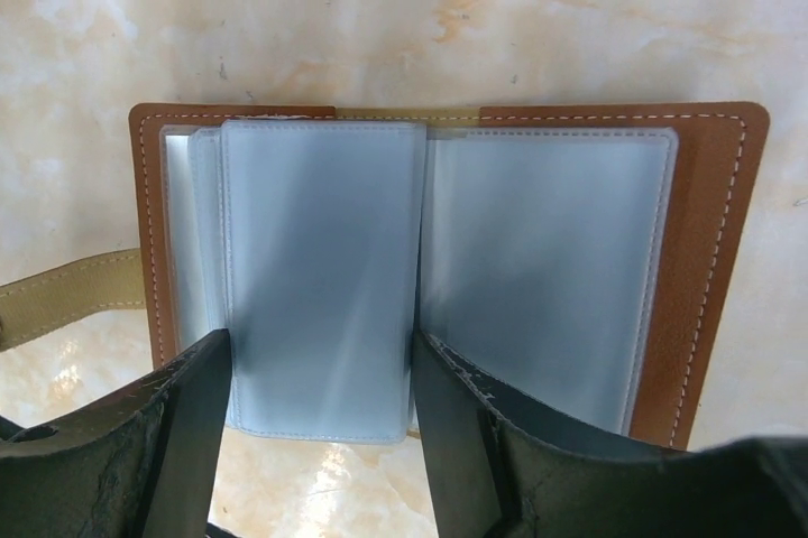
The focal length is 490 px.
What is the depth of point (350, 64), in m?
0.14
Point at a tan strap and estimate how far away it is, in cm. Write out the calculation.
Pixel: (94, 285)
Opposite edges: (34, 276), (51, 330)
Size in pixels = sqrt((51 - 34)^2 + (330 - 276)^2) = 57 px
Real size: about 1.7 cm
Depth = focal length * real size / size in pixels = 490 * 1.7 / 57 = 14.6 cm
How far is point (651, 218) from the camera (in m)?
0.12
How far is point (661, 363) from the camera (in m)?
0.12
